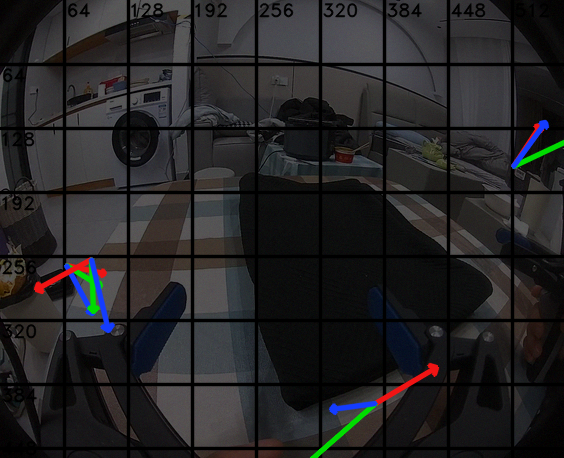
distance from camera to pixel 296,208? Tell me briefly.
Somewhere near 13.2 in.
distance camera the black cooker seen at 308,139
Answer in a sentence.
Its depth is about 41.4 in.
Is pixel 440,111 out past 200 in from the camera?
no
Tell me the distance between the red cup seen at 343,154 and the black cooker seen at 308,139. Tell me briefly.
About 8.3 in.
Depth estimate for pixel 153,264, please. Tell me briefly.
Somewhere near 9.4 in.
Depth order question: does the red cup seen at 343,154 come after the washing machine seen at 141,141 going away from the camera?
no
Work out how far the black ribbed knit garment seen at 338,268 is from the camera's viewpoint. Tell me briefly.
8.9 in from the camera.
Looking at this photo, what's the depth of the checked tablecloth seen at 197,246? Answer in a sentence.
The depth is 10.9 in.
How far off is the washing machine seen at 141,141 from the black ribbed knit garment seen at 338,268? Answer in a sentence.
The distance is about 76.1 in.
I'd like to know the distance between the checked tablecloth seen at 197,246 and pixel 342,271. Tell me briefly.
Around 7.3 in, point to point.
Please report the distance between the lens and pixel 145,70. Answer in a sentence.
It's about 64.0 in away.
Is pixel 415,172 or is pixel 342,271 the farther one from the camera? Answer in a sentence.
Pixel 415,172 is further away.
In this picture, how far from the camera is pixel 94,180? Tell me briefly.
Looks like 62.0 in.
